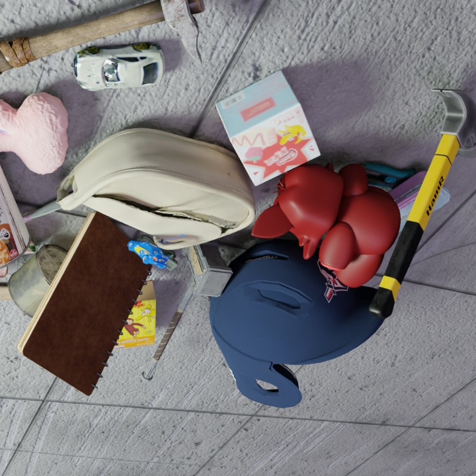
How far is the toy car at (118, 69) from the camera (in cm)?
69.8
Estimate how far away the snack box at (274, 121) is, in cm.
76.5
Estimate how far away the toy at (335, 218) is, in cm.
82.8
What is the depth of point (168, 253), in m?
0.92
